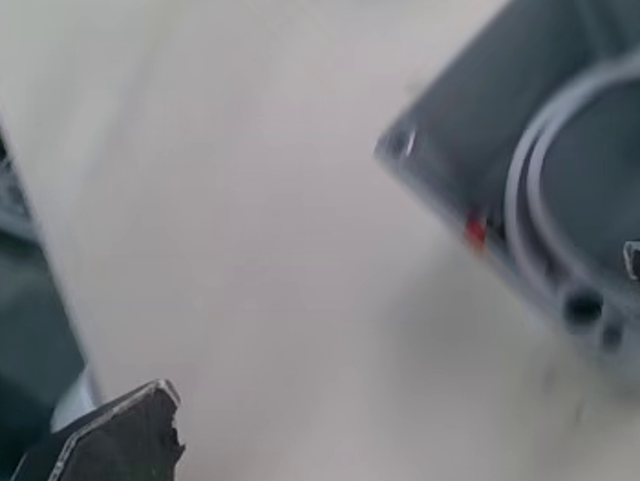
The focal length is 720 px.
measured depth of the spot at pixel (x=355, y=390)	18.3 cm.
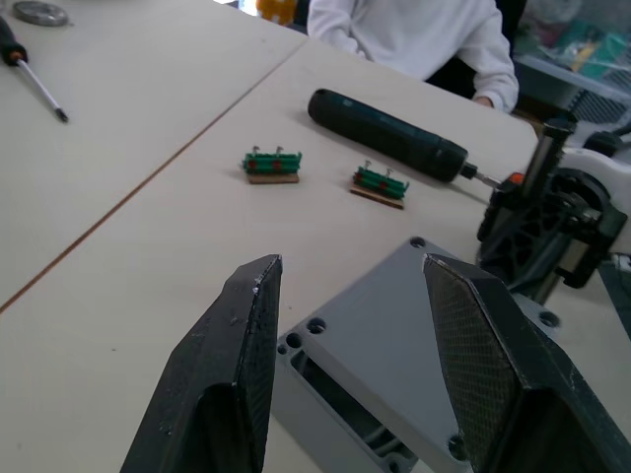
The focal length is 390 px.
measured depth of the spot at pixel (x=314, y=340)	14.3 cm.
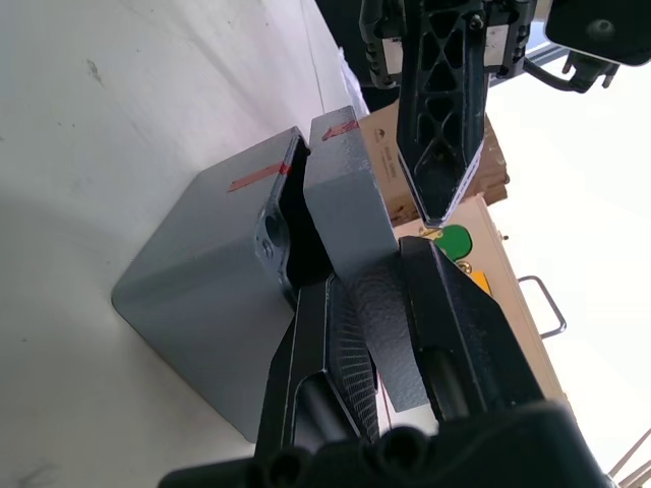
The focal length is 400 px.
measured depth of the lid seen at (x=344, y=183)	8.6 cm.
